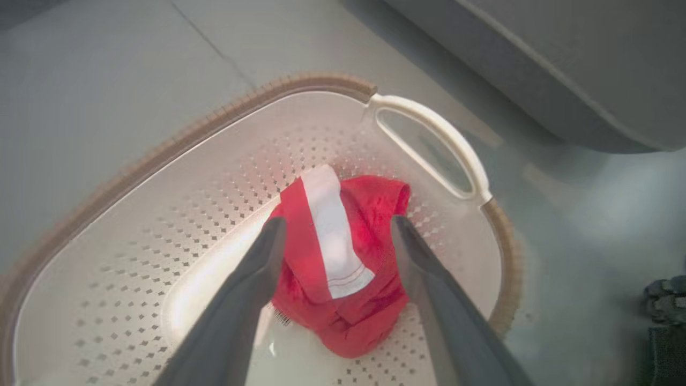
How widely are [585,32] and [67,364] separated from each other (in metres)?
0.499

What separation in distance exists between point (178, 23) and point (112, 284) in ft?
1.517

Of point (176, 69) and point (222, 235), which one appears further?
point (176, 69)

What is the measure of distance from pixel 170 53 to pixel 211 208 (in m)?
0.350

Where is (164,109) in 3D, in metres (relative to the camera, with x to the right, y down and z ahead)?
(-0.263, -0.116, 0.387)

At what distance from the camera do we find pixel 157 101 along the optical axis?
0.392m

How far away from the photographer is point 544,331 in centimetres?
31.4

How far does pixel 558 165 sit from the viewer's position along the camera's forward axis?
0.349 metres

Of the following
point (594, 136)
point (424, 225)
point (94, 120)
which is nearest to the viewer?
point (424, 225)

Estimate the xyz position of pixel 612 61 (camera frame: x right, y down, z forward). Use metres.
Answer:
(0.260, -0.120, 0.237)

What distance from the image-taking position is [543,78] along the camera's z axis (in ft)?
0.952

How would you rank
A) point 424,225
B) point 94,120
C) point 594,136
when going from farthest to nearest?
point 94,120 > point 594,136 > point 424,225

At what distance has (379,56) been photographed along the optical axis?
412 millimetres

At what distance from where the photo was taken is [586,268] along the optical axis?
0.308 metres

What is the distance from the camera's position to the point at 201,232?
246 millimetres

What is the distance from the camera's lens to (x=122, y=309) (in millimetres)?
210

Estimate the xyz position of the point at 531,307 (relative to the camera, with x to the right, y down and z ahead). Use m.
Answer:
(0.236, 0.150, 0.321)

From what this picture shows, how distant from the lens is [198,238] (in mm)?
249

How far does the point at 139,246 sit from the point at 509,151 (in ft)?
1.399

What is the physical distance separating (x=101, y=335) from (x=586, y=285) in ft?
1.642

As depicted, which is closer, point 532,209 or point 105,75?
point 532,209

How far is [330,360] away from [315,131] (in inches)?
9.10

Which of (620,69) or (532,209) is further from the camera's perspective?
(532,209)
